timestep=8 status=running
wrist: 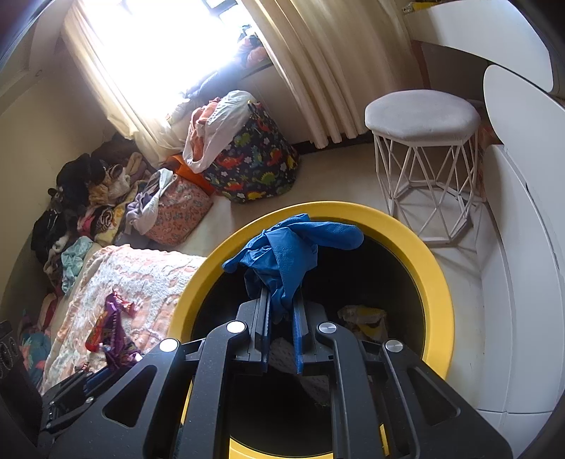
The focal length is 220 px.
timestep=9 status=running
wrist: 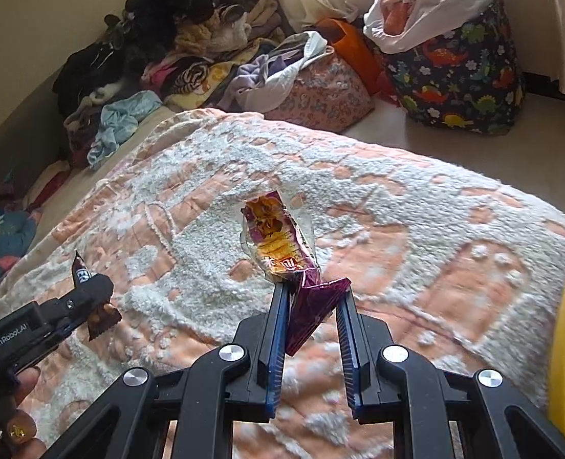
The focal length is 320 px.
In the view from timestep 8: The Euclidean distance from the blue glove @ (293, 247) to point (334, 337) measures 53 mm.
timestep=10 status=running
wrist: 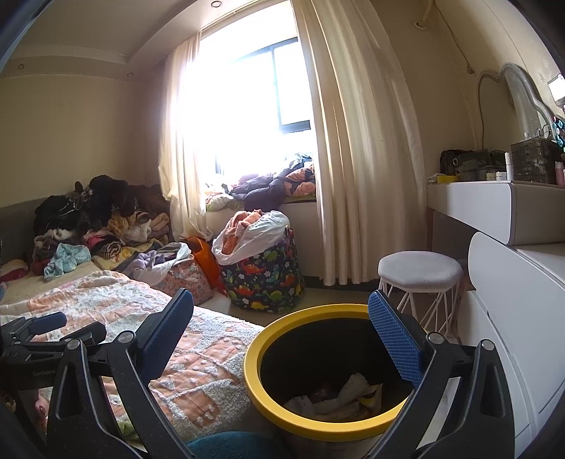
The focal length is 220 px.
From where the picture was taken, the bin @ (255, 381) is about 219 mm away.
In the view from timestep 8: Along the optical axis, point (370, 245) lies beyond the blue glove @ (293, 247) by 88 mm.
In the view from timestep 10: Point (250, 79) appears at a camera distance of 2242 mm.
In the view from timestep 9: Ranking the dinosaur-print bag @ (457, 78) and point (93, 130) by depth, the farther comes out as point (93, 130).
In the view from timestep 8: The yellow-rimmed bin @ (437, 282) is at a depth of 122 mm.
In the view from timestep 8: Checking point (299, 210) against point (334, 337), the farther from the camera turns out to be point (299, 210).
